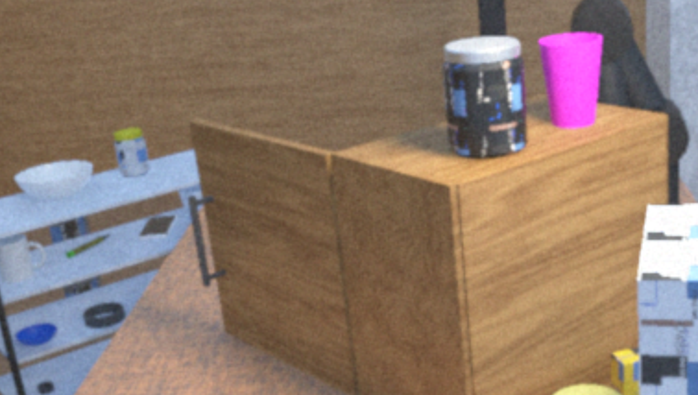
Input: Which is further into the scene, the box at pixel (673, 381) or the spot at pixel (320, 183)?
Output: spot at pixel (320, 183)
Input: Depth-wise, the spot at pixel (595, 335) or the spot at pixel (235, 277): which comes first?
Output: spot at pixel (595, 335)
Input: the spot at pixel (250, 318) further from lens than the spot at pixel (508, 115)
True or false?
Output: True
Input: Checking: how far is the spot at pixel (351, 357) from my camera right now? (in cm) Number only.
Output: 131
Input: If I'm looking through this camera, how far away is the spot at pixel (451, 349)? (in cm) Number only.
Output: 114
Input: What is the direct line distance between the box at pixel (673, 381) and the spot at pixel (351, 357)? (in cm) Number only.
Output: 49
